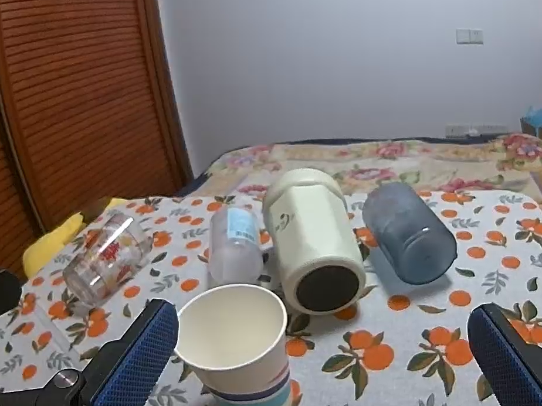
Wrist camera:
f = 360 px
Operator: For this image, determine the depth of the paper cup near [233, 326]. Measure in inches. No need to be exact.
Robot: 9
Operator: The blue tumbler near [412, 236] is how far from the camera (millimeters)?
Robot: 307
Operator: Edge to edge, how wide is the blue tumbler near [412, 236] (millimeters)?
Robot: 62
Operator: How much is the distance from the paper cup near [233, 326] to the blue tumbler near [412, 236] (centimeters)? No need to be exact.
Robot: 17
